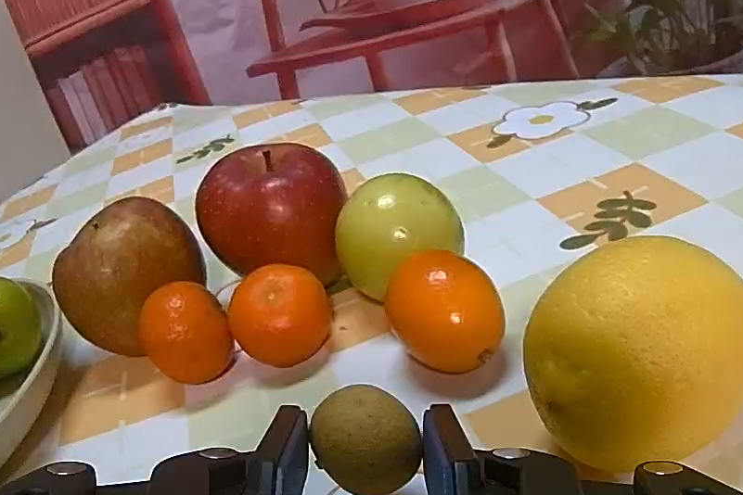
The nearer to the camera, of the lemon seen at 641,350 and the small orange seen at 445,313, is the lemon.
The width across the small orange seen at 445,313 works out to 3 centimeters.
